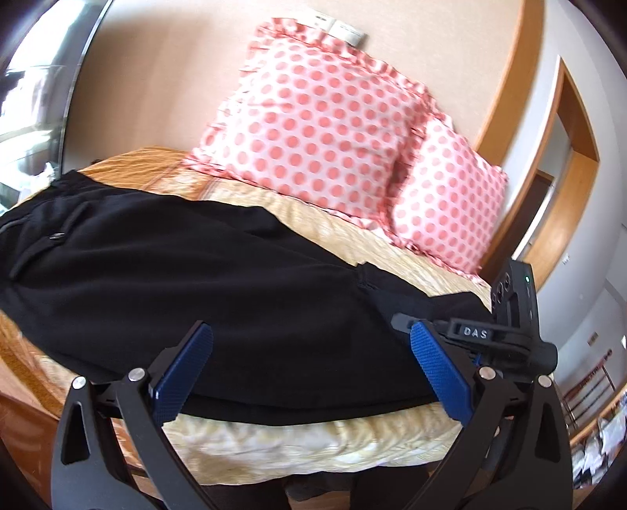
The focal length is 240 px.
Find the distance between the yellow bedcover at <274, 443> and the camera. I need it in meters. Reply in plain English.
The yellow bedcover at <274, 443> appears at a camera distance of 0.117 meters.
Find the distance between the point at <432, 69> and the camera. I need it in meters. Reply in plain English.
The point at <432, 69> appears at a camera distance of 0.498 meters.
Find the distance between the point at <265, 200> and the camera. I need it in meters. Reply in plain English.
The point at <265, 200> appears at a camera distance of 0.450 meters.
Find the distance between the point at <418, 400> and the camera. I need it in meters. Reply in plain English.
The point at <418, 400> appears at a camera distance of 0.178 meters.
